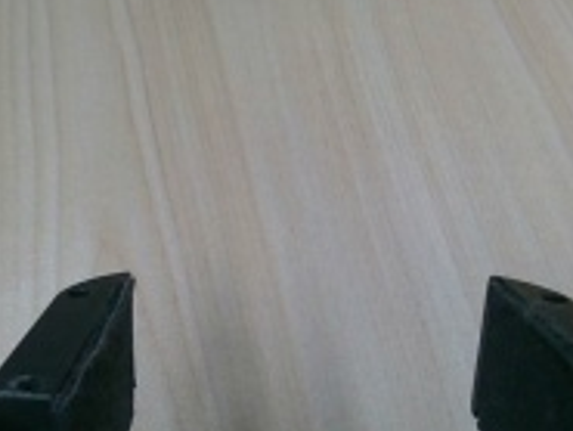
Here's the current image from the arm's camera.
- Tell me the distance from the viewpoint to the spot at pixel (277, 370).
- 14.2 centimeters
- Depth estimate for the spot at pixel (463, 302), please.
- 15.4 centimeters
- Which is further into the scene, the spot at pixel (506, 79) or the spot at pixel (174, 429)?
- the spot at pixel (506, 79)
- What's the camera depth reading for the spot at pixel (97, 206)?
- 16.2 centimeters
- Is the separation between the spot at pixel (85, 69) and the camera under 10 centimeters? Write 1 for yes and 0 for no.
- 0
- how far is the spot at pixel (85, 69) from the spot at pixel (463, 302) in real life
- 11.6 centimeters
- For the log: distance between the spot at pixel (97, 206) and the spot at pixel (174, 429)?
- 5.9 centimeters
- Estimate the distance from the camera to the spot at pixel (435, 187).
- 17.0 centimeters
